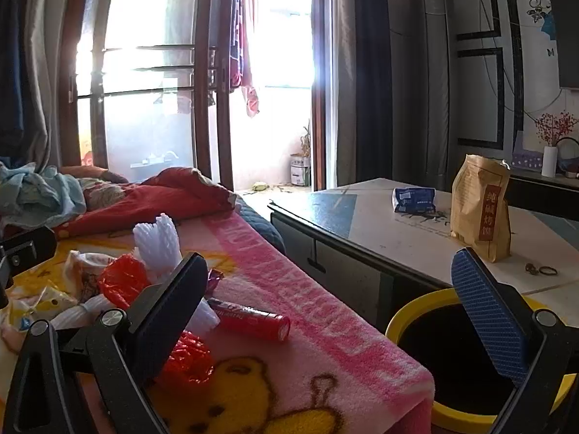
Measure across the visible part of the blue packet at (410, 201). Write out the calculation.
Real size: about 16.0 cm
Edge pixels: (391, 201), (434, 201)
Apparent size = 434 - 391 = 43 px
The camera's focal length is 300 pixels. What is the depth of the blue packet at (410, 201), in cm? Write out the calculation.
Depth = focal length * real size / apparent size = 300 * 16.0 / 43 = 111.6 cm
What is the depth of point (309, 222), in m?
1.010
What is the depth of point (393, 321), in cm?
36.5
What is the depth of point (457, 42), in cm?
221.8
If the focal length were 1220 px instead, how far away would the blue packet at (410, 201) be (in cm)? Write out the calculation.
Depth = focal length * real size / apparent size = 1220 * 16.0 / 43 = 454.0 cm
